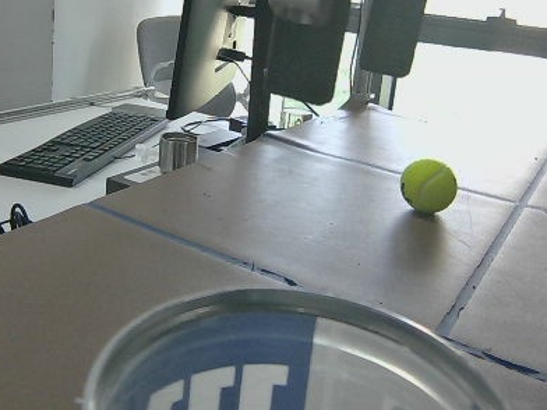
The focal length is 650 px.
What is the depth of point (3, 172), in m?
1.09
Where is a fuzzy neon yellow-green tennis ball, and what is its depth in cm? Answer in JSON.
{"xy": [429, 186], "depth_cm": 77.3}
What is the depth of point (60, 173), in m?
1.07
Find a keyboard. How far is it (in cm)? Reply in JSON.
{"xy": [76, 154], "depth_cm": 116.6}
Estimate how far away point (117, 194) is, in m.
0.78
